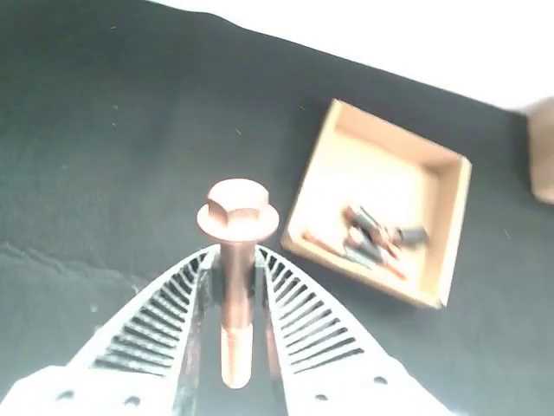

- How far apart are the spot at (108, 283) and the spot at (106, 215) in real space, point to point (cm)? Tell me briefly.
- My estimate is 6.2 cm.
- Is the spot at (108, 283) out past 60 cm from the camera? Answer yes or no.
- No
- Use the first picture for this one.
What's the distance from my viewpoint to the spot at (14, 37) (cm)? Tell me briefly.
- That's 40.3 cm.
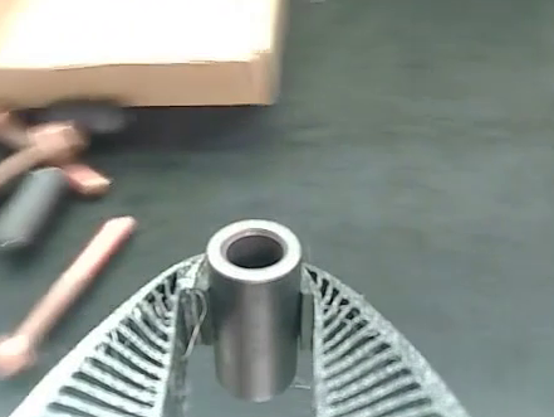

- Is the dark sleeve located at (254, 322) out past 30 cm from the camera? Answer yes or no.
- No
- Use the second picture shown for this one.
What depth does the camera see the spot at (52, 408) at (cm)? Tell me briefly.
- I'd estimate 8.6 cm.
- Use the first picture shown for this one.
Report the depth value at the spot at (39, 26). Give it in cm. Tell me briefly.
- 41.4 cm or so.
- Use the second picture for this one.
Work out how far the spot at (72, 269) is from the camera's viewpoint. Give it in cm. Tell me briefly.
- Estimated at 25.5 cm.
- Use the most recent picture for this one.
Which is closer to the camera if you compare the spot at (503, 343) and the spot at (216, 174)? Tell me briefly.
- The spot at (503, 343), by the look of it.
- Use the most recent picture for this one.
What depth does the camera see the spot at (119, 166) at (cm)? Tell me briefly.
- Somewhere near 28.1 cm.
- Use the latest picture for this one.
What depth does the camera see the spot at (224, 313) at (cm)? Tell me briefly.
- That's 11.8 cm.
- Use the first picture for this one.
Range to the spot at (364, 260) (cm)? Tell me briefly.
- That's 38.9 cm.
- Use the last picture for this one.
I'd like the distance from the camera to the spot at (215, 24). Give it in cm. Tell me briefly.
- Approximately 29.4 cm.
